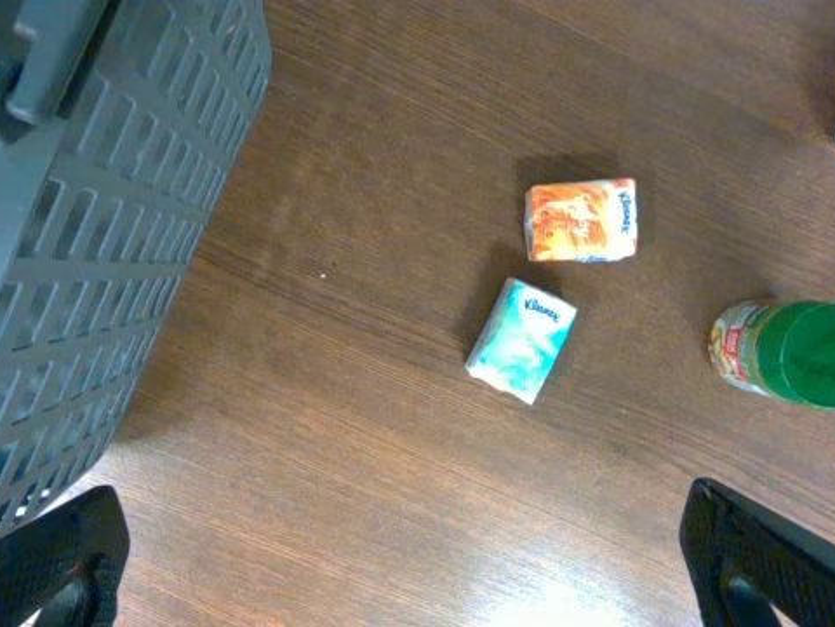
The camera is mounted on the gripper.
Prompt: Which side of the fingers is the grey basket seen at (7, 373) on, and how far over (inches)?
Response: 5.9 left

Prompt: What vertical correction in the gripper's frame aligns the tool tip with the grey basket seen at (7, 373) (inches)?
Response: 1.5 down

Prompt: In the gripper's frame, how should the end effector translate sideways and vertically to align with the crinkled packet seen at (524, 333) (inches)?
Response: 3.1 right, then 4.4 down

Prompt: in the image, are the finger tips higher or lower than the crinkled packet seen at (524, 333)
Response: lower

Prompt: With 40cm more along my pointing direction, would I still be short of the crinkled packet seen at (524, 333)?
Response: no

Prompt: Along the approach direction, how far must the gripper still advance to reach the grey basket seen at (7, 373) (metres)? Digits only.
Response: 0.106

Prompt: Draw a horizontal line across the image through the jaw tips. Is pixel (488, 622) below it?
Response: yes

